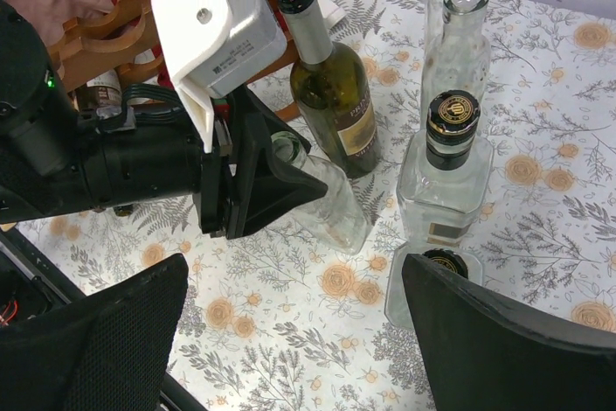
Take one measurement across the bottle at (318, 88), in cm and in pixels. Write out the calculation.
True span ≈ 7.2 cm
Edge pixels: (292, 94), (367, 79)
Span in the image = √((367 - 292)² + (94 - 79)²) = 76 px
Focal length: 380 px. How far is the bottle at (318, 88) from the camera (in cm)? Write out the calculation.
Distance = focal length · true span / span in the image = 380 · 7.2 / 76 = 36.0 cm
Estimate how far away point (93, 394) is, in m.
0.08
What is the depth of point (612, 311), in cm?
39.6
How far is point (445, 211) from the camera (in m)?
0.29
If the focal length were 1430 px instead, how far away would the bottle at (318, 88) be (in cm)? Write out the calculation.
Distance = focal length · true span / span in the image = 1430 · 7.2 / 76 = 135.5 cm
